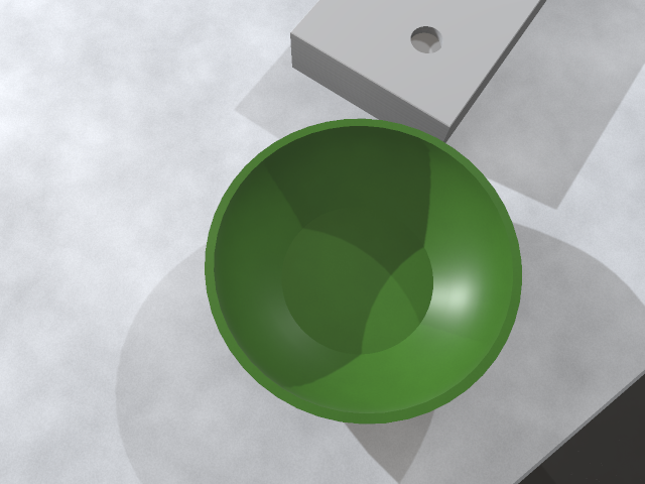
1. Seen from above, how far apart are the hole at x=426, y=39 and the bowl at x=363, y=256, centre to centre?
13 cm
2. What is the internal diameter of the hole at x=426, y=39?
2 cm
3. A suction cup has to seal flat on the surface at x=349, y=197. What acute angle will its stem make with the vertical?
34°
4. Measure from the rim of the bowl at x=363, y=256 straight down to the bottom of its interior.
4 cm
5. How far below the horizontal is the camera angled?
71°
